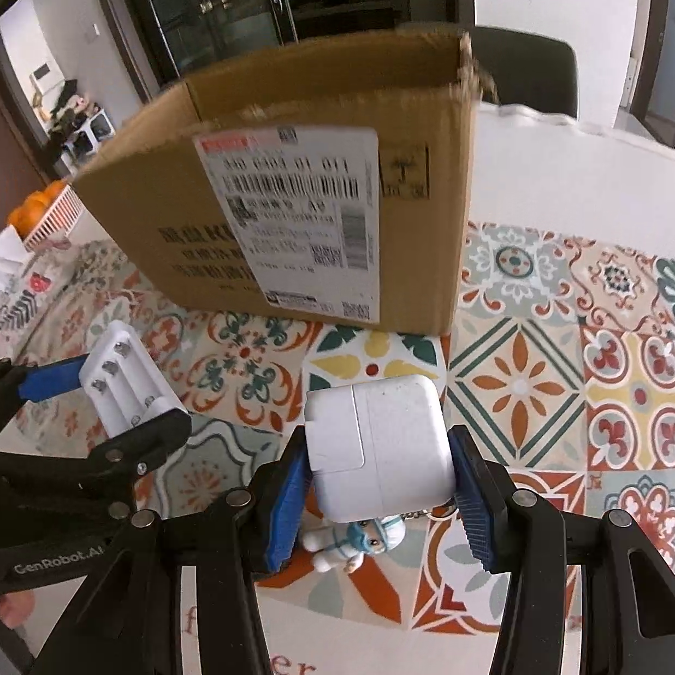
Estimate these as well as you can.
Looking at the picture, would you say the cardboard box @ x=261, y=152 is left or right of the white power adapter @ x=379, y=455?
Left
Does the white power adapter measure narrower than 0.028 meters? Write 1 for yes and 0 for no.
0
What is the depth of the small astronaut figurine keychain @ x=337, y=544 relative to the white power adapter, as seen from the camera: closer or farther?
Farther
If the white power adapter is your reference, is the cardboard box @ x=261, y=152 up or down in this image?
Up
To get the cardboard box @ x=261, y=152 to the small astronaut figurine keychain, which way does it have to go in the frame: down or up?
Down
